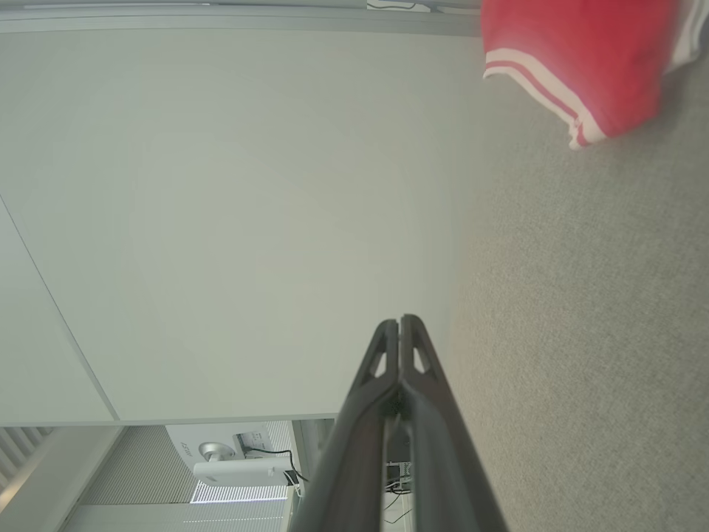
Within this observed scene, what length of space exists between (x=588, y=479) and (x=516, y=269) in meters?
0.145

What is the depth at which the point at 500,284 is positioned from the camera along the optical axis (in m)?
0.311

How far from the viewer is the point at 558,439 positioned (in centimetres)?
21.7

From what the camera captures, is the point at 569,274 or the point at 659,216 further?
the point at 569,274

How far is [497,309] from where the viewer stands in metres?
0.320

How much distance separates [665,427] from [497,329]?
18.6 centimetres

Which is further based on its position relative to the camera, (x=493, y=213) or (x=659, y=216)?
(x=493, y=213)

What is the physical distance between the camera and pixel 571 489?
0.205 m

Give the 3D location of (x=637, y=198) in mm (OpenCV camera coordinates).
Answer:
(126, -30, 147)

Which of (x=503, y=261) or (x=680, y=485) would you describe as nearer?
(x=680, y=485)

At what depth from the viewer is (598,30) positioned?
0.132 meters

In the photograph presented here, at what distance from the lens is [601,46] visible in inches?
5.24

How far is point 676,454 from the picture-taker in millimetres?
132

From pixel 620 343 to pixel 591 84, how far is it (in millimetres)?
119

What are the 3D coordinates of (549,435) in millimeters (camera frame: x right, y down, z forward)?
(130, 114, 230)

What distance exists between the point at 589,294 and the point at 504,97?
20.1cm

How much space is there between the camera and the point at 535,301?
0.794 feet
